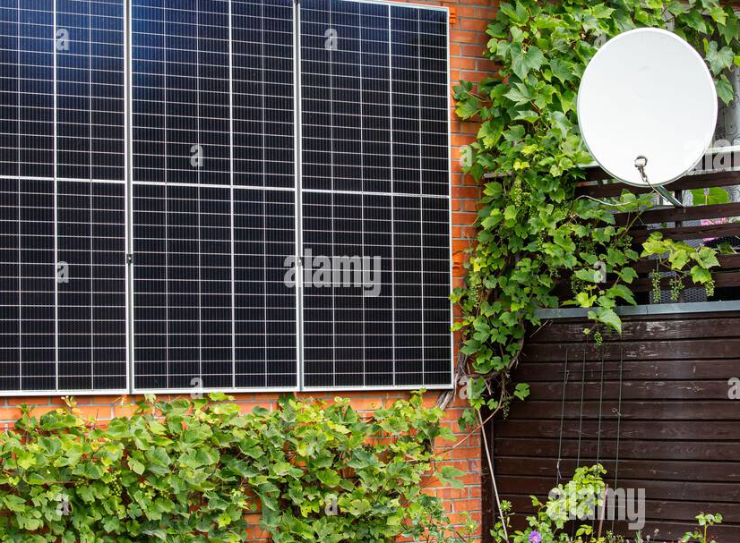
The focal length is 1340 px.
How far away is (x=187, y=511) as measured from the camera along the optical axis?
27.5ft

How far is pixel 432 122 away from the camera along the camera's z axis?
384 inches

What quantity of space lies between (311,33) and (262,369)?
2.35 metres

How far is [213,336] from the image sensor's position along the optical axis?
8747mm

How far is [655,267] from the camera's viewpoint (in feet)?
30.2

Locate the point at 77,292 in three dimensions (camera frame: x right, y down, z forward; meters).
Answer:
(-1.82, 0.13, 8.30)

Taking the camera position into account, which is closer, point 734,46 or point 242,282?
point 242,282

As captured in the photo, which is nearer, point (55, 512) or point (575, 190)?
point (55, 512)

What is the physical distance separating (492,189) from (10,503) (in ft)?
13.3

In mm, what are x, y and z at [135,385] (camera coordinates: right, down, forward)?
(-1484, 720, 8451)

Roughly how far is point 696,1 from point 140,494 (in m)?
5.63

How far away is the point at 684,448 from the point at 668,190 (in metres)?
1.85

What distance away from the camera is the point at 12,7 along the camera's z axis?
27.1 ft

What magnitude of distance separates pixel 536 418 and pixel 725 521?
1.57 meters

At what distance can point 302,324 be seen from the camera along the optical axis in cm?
909

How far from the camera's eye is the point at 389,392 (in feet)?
30.9

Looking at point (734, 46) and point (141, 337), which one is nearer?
point (141, 337)

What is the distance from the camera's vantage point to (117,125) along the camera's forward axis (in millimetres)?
8547

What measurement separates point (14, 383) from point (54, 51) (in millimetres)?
2087

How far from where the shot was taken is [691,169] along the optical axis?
8727 mm

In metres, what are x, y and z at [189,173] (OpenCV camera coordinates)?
(-1.18, -0.64, 8.78)
